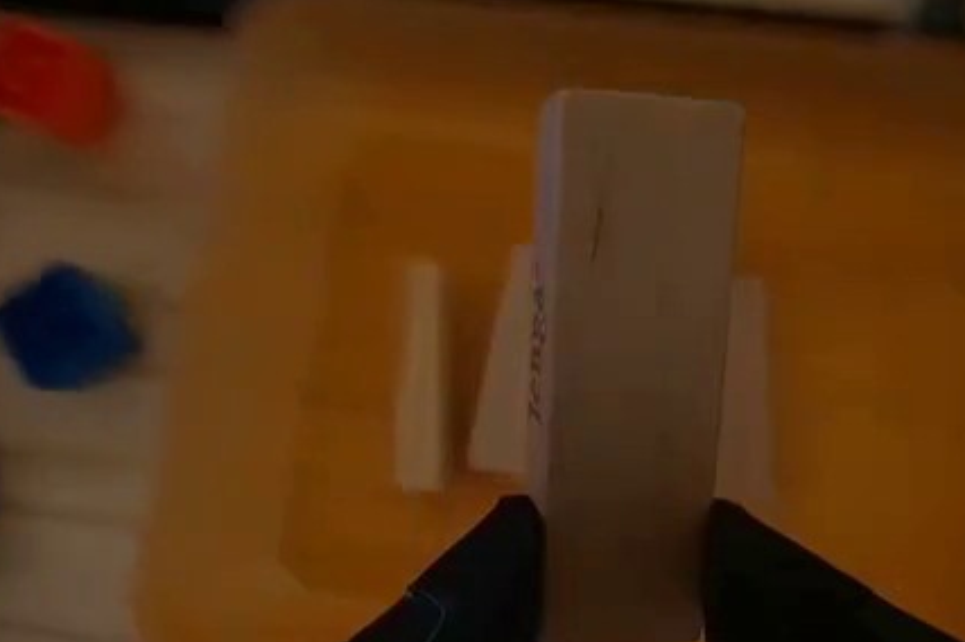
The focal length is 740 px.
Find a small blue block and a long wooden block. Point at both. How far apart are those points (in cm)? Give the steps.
Small blue block: at (57, 319), depth ≈ 24.2 cm
Long wooden block: at (640, 152), depth ≈ 9.1 cm
Offset in the image plane ≈ 17.6 cm
Depth offset = 24.2 - 9.1 = 15.1 cm
Distance = sqrt(offset in the image plane^2 + depth offset^2) = sqrt(17.6^2 + 15.1^2) = 23.2 cm
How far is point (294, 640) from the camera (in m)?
0.252
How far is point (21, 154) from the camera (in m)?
0.272
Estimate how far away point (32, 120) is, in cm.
24.9
